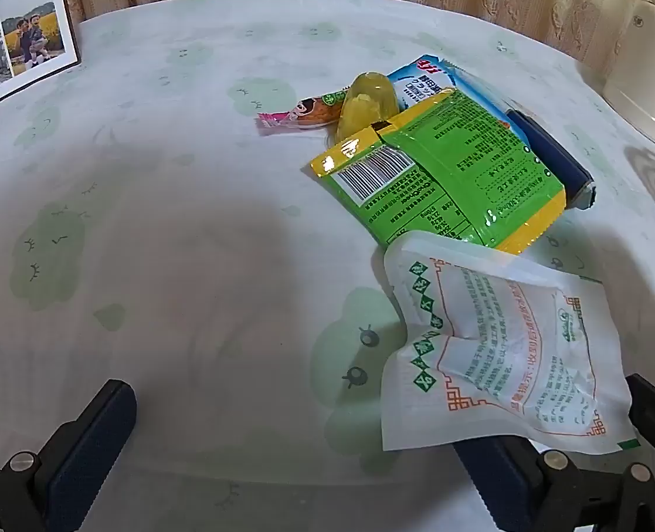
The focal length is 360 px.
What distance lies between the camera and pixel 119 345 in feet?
0.371

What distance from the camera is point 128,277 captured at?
0.428 ft

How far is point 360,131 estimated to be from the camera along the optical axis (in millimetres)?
166

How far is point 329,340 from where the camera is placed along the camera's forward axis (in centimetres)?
12.3

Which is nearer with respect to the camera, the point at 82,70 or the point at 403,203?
the point at 403,203

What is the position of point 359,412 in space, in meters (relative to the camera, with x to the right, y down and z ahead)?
(0.011, 0.046, 0.109)

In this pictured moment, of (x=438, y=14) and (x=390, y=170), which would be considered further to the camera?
(x=438, y=14)

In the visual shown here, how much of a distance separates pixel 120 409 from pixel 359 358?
0.260ft

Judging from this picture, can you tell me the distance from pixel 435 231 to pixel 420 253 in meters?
0.013

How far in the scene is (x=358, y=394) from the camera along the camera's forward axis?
0.112 m

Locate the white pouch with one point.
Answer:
(501, 351)

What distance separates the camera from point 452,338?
0.108 m

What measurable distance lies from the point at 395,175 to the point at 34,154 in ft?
0.769

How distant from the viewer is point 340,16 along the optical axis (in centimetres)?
34.6

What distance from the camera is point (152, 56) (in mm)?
275

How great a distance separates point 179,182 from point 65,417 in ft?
0.396

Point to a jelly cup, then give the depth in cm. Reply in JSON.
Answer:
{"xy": [363, 107], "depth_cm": 16.8}

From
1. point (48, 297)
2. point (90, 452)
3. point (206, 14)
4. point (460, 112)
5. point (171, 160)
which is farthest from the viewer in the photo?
point (206, 14)

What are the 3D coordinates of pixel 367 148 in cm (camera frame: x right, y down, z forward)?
(1.9, -5.4, 16.1)
